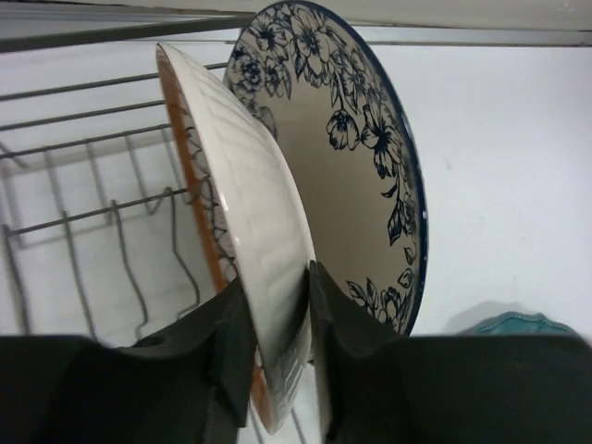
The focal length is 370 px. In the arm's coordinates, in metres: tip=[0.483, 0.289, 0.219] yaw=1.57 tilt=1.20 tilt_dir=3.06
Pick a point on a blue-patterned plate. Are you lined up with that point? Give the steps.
Blue-patterned plate: pixel (302, 71)
Going straight down, the gripper lands at: (284, 271)
Gap right in the image ≈ 0.013 m
Gap up in the image ≈ 0.113 m
Image right, in the arm's axes = (cos(yaw), sin(yaw)) = (cos(1.57), sin(1.57)) = (0.001, 1.000)
Image up, in the arm's axes = (-sin(yaw), cos(yaw)) = (-1.000, 0.001)
Move = gap right × image right + gap up × image up = 0.013 × (0.001, 1.000) + 0.113 × (-1.000, 0.001) = (-0.113, 0.013) m
Goal = tip + move = (0.483, 0.289) + (-0.113, 0.013) = (0.370, 0.302) m
Length of the move = √((-0.113)² + 0.013²) = 0.114 m
Lined up (within 0.02 m)? 0.114 ≥ 0.02, so no
